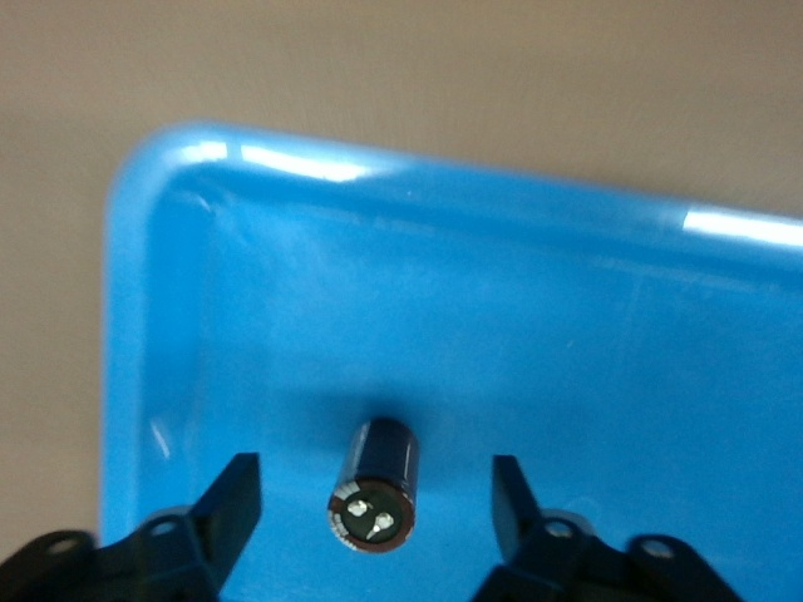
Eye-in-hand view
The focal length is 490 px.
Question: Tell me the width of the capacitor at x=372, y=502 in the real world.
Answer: 2.7 centimetres

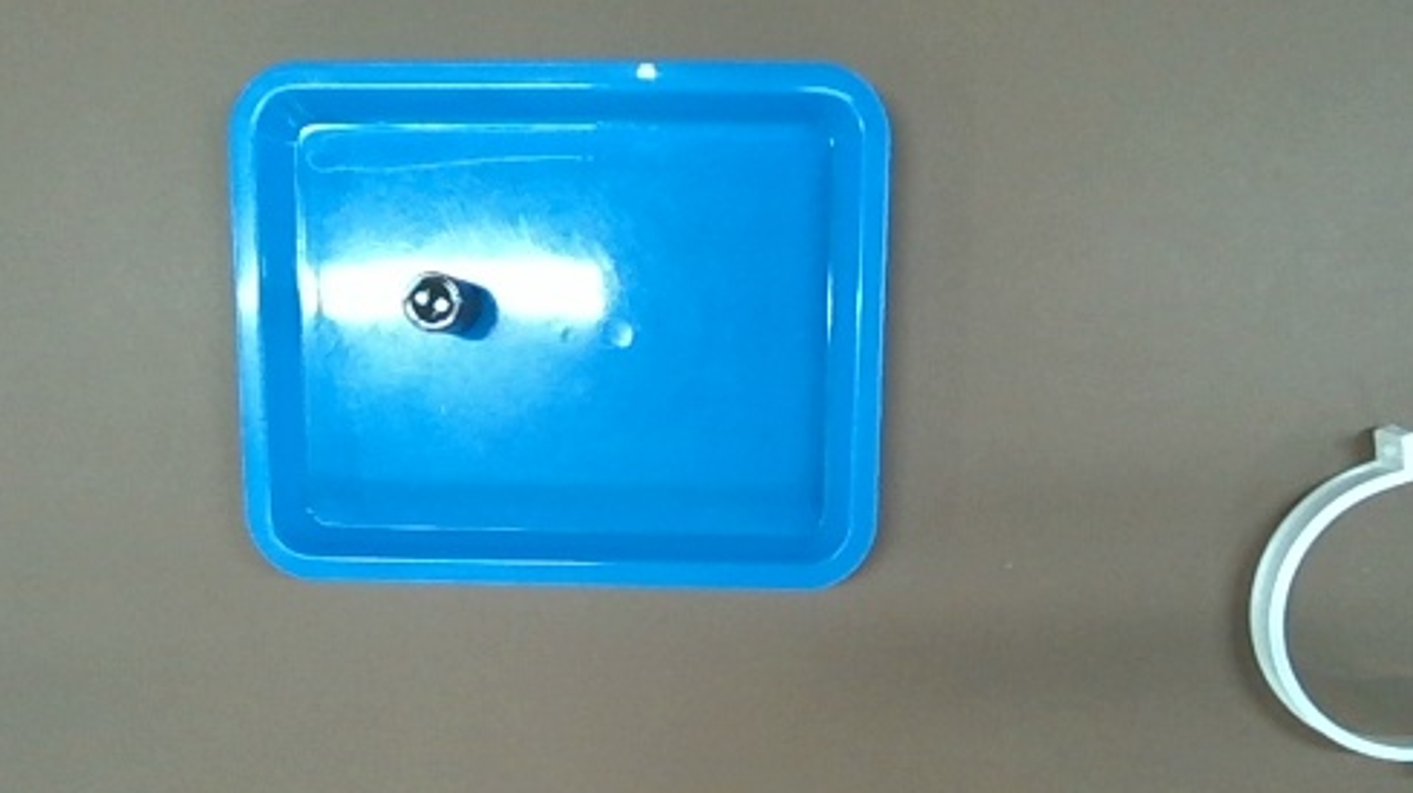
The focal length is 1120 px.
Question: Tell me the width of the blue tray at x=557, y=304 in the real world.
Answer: 32.9 centimetres

